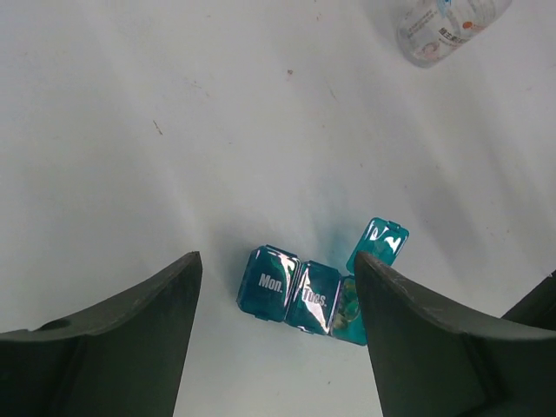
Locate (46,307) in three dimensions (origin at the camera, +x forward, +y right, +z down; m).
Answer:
(0.171, -0.120, 0.049)

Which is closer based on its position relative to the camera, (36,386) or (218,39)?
(36,386)

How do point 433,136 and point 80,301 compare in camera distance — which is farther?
point 433,136

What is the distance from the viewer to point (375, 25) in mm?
287

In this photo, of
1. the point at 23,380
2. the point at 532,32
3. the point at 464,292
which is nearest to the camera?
the point at 23,380

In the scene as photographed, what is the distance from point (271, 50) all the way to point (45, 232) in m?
0.187

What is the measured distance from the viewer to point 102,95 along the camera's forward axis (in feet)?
0.657

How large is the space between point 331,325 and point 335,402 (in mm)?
59

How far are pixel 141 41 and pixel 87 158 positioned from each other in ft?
0.277

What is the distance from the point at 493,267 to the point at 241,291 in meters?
0.225

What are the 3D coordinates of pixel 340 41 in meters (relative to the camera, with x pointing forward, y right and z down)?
(0.271, 0.048, -0.137)

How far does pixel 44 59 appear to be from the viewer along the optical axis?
0.633 ft

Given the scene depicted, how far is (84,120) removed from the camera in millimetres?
194

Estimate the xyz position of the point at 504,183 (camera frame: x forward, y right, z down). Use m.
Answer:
(0.309, 0.205, -0.025)

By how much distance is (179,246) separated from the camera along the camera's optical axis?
0.200 meters

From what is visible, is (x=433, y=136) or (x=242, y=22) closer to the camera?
(x=242, y=22)

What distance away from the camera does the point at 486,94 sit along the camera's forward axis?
32.2 centimetres

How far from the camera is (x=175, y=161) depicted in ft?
0.683

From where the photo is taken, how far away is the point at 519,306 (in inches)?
11.36

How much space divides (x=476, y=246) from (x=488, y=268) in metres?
0.022

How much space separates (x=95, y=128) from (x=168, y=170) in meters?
0.047

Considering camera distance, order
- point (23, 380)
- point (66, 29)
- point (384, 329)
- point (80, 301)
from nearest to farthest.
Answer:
point (23, 380) → point (384, 329) → point (80, 301) → point (66, 29)

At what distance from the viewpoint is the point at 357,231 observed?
0.245 meters
